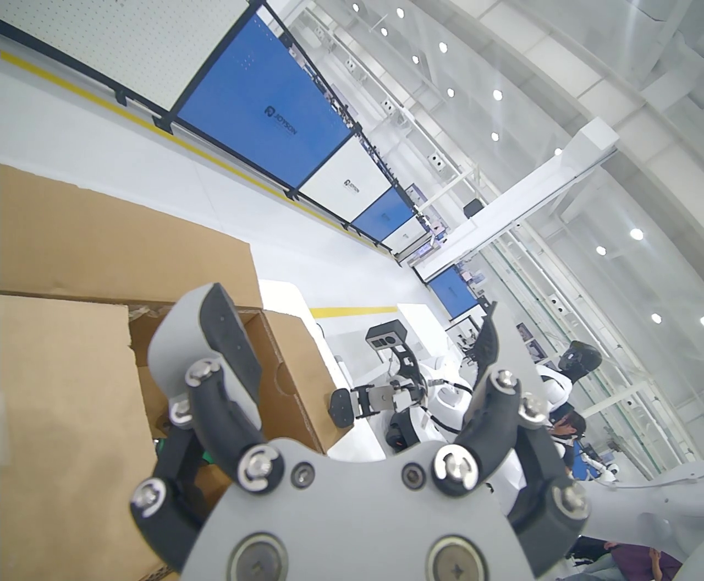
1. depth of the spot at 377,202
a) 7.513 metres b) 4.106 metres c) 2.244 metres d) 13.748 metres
b)
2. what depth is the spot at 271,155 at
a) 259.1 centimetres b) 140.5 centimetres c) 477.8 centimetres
a)
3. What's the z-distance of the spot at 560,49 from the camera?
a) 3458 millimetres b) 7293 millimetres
a)
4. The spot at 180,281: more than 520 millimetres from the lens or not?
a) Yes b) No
b)
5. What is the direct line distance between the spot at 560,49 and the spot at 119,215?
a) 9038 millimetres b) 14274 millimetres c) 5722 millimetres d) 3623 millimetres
c)
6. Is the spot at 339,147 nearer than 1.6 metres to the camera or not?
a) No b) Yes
a)
